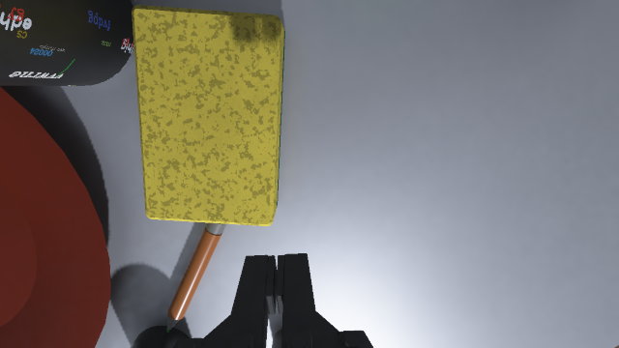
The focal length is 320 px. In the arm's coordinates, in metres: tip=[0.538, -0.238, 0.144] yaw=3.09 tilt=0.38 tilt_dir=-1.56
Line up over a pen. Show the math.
Pen: pixel (194, 273)
Going straight down, the gripper lands at: (289, 197)
Gap right in the image ≈ -0.059 m
Gap up in the image ≈ -0.042 m
Image right, in the arm's axes = (cos(yaw), sin(yaw)) = (cos(3.09), sin(3.09)) = (-0.999, 0.052)
Image up, in the arm's axes = (-sin(yaw), cos(yaw)) = (-0.052, -0.999)
Move = gap right * image right + gap up * image up = -0.059 * (-0.999, 0.052) + (-0.042) * (-0.052, -0.999) = (0.061, 0.039) m
Goal = tip + move = (0.538, -0.238) + (0.061, 0.039) = (0.599, -0.199) m
Distance to move = sqrt(0.061^2 + 0.039^2) = 0.072 m
Lined up to begin with (within 0.02 m)? 0.072 >= 0.02, so no
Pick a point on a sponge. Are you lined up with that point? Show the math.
Sponge: pixel (209, 113)
Going straight down, the gripper lands at: (289, 197)
Gap right in the image ≈ -0.034 m
Gap up in the image ≈ 0.053 m
Image right, in the arm's axes = (cos(yaw), sin(yaw)) = (cos(3.09), sin(3.09)) = (-0.999, 0.052)
Image up, in the arm's axes = (-sin(yaw), cos(yaw)) = (-0.052, -0.999)
Move = gap right * image right + gap up * image up = -0.034 * (-0.999, 0.052) + 0.053 * (-0.052, -0.999) = (0.031, -0.055) m
Goal = tip + move = (0.538, -0.238) + (0.031, -0.055) = (0.569, -0.293) m
Distance to move = sqrt(0.031^2 + (-0.055)^2) = 0.063 m
Lined up (within 0.02 m)? 0.063 >= 0.02, so no
